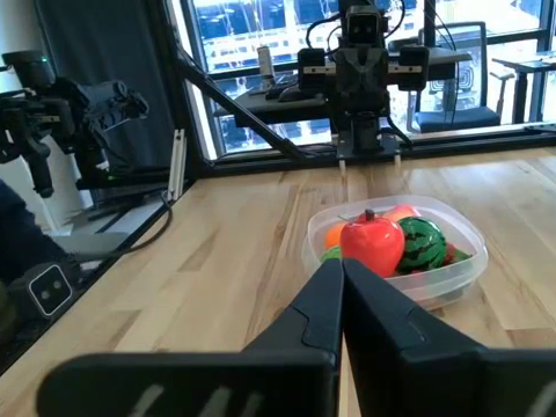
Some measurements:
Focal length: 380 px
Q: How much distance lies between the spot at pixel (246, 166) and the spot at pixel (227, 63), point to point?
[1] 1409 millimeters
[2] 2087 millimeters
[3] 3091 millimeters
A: 3
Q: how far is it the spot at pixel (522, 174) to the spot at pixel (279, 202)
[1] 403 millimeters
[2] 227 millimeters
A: 1
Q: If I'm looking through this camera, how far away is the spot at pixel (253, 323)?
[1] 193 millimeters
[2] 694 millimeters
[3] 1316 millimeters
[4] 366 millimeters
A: 4
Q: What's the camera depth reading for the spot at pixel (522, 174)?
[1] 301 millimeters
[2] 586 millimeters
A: 2
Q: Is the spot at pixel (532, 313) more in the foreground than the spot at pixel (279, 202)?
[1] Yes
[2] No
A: 1
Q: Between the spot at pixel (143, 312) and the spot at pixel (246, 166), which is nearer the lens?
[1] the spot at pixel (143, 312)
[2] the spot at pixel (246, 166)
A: 1
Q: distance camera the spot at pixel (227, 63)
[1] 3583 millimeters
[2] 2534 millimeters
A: 1
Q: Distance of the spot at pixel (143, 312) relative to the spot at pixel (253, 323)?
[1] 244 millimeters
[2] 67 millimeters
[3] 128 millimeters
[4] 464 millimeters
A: 3
